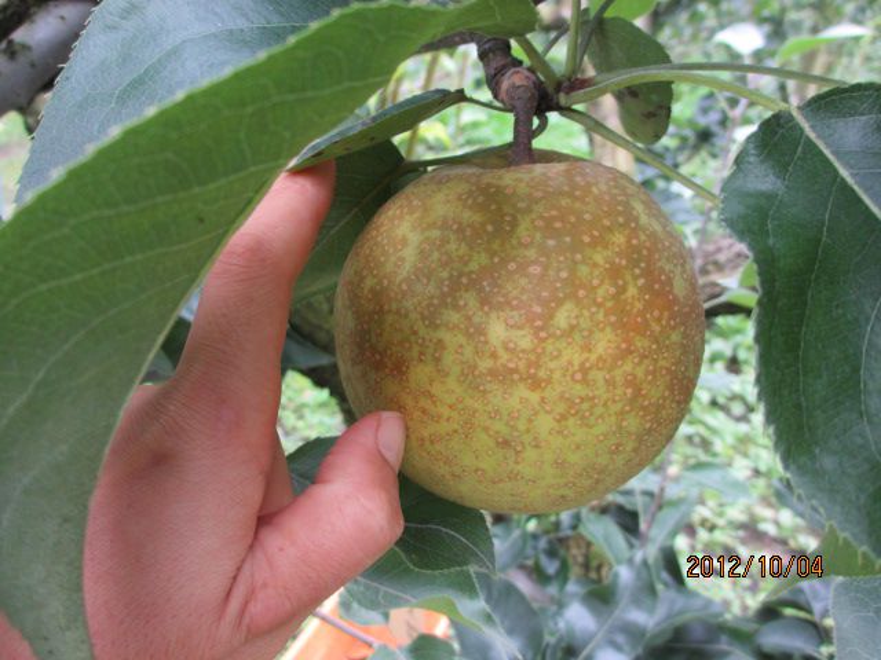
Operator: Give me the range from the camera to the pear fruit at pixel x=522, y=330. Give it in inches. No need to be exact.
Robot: 12 inches or so.
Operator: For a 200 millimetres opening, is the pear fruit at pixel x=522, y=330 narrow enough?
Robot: yes
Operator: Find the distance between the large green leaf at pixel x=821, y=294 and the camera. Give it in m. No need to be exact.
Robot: The camera is 0.31 metres from the large green leaf at pixel x=821, y=294.
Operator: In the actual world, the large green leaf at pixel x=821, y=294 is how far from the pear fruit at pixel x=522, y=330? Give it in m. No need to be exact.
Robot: The distance is about 0.07 metres.
